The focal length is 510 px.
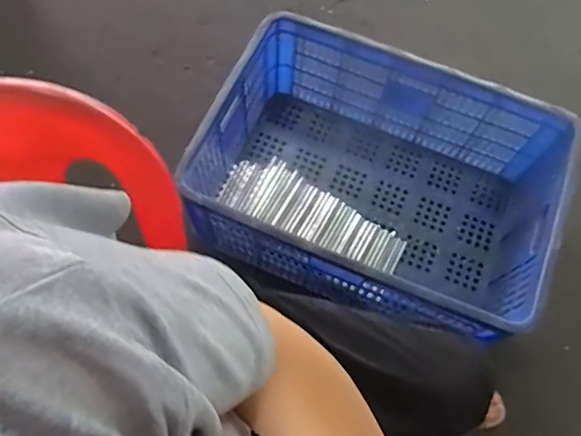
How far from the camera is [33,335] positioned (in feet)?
0.512

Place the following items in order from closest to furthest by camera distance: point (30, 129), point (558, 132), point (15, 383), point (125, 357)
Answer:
point (15, 383), point (125, 357), point (30, 129), point (558, 132)

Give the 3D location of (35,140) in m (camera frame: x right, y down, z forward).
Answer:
(-0.208, -0.064, 0.410)

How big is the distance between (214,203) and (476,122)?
1.817ft

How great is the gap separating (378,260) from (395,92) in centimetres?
33.9

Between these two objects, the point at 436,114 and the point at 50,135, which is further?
the point at 436,114

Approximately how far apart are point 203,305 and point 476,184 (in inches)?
38.06

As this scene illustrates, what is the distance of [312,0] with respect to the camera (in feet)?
4.427

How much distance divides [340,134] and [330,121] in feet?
0.145

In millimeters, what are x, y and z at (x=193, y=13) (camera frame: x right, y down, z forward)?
(-249, -526, 1301)

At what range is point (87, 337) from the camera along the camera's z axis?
0.171m

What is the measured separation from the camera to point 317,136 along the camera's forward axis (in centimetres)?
116.5

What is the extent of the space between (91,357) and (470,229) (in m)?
1.007

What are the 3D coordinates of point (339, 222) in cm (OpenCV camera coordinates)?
(10.0, 0.8, 103.4)

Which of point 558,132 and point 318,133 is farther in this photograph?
point 318,133

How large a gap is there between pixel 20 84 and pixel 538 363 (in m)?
1.009

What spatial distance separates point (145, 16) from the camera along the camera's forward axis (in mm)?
1313

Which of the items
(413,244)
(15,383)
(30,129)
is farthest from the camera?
(413,244)

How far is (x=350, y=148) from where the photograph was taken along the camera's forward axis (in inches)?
45.21

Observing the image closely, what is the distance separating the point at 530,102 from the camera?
92.0 centimetres

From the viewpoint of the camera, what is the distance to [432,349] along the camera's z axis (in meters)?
0.510

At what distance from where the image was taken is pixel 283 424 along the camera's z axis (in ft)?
1.278
